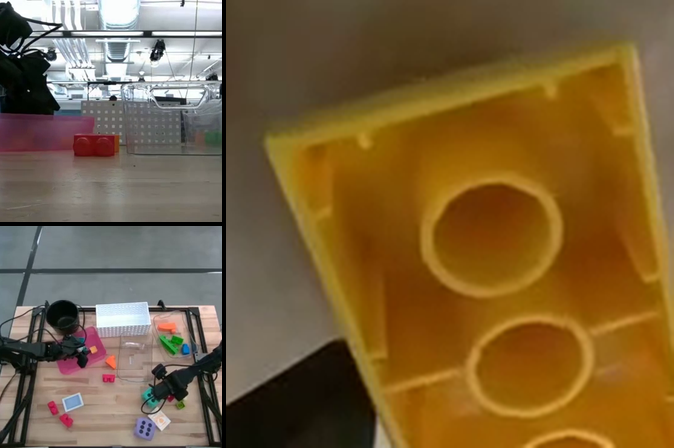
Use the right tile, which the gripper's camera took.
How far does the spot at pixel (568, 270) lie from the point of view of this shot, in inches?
3.7in.
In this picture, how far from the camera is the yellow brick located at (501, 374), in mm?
96mm.
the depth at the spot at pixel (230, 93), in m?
0.099m.
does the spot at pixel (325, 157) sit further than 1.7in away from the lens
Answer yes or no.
Yes.
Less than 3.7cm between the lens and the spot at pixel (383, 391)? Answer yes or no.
No.
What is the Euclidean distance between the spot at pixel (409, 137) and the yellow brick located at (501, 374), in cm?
2.6cm.
